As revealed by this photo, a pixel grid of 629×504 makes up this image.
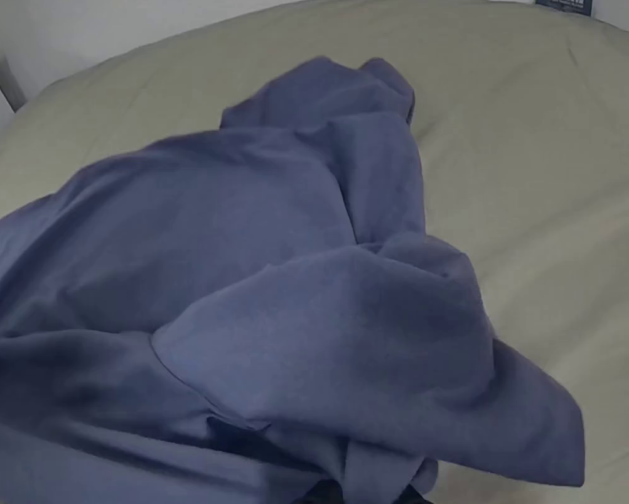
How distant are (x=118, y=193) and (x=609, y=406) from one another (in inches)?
15.62

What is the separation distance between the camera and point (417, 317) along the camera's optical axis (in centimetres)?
11.6

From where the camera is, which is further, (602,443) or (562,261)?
(562,261)

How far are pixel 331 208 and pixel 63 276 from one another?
0.701ft

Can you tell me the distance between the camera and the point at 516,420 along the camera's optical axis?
10.1 centimetres

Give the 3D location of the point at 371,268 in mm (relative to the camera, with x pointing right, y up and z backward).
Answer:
(20, -6, -123)

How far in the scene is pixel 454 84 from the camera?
35.6 cm

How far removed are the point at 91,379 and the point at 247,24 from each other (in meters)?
0.808

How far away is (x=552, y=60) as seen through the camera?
396 mm

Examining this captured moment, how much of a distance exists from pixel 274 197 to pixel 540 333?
7.35 inches

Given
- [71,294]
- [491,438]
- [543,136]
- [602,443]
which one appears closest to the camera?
[491,438]

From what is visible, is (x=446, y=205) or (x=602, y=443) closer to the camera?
(x=602, y=443)

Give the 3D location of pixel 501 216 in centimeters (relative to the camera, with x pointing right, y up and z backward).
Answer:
(12.7, 2.9, -22.4)

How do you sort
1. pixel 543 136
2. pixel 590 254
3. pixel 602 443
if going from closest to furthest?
1. pixel 602 443
2. pixel 590 254
3. pixel 543 136

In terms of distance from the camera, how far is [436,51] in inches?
16.88

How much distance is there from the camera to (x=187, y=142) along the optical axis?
304 millimetres

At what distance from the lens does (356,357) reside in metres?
0.113

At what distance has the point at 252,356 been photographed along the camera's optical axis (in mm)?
126

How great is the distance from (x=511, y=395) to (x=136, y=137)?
0.470 metres

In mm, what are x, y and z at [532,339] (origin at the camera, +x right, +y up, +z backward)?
(118, -44, -166)

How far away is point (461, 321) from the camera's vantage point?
0.116 m

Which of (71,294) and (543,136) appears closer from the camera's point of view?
(71,294)

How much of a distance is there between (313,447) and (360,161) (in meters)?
0.181
